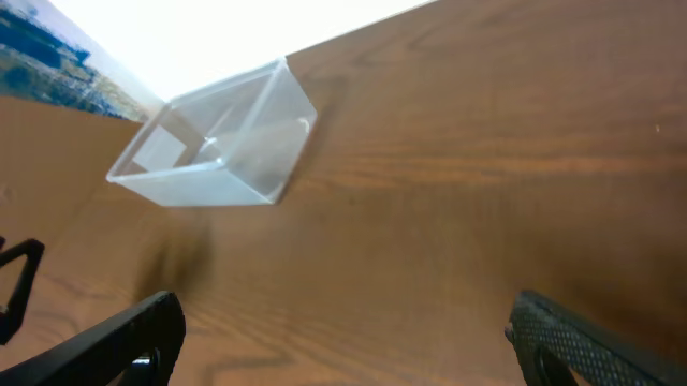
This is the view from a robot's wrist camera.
- how far do I still have to push forward to be even with the tub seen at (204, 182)
- roughly 12.5 inches
- Looking at the image, how far left or right of the fingertips is the tub?
- left 6.6 inches
